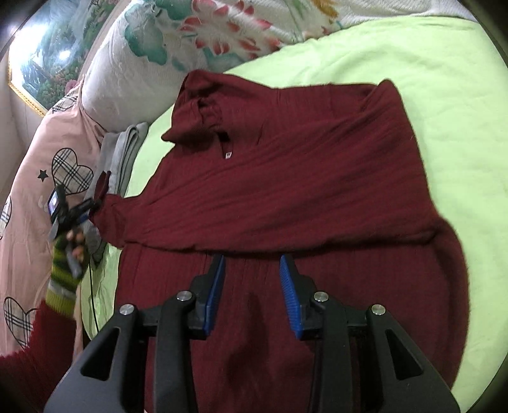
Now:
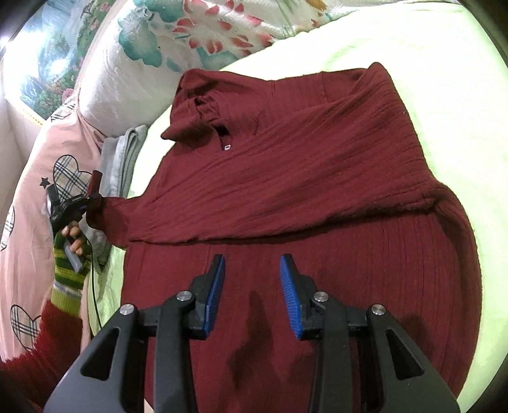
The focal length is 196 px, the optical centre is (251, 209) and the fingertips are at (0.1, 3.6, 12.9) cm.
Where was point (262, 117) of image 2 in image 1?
[266, 126]
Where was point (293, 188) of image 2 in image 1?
[294, 206]
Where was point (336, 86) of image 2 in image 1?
[344, 100]
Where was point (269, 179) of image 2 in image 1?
[269, 194]
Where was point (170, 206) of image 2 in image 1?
[168, 210]
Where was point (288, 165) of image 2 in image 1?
[289, 181]
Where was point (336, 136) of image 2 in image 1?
[341, 155]
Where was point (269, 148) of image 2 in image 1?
[272, 161]
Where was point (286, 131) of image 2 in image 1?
[290, 145]
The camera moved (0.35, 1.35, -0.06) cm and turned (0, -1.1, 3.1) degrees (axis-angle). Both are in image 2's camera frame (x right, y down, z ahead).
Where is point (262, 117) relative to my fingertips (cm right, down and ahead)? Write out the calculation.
In image 1: (266, 126)
Lens distortion: small
Corrected for the turn = (266, 126) rotated by (0, 1.1, -3.1) degrees = (265, 125)
Shift in y = 125 - 117 = 8 px, too small to triangulate
Depth ≈ 22.7 cm
Right of the camera ≈ 1.4 cm
Down from the camera ≈ -11.7 cm
From the fingertips = (right, down, depth) - fingertips = (1.4, -11.7, 22.7) - (0.1, 3.6, 12.9) = (1.3, -15.3, 9.8) cm
If I closed now, would that point be between the fingertips? no
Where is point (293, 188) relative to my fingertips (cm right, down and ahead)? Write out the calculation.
In image 1: (294, 206)
Lens distortion: small
Corrected for the turn = (294, 206) rotated by (0, 1.1, -3.1) degrees = (298, 204)
Shift in y = 204 - 188 = 16 px
Pixels from centre = 204 - 209 = -5 px
Depth = (focal length · move down - pixels from centre · move ahead) / shift = (196 · 1.35 - (-5) · (-0.06)) / 16 = (264.6 - 0.3) / 16 = 264.3 / 16 = 16.5 cm
Right of the camera ≈ 3.7 cm
Down from the camera ≈ -1.9 cm
From the fingertips = (right, down, depth) - fingertips = (3.7, -1.9, 16.5) - (0.1, 3.6, 12.9) = (3.6, -5.5, 3.6) cm
If I closed now, would that point be between the fingertips? no
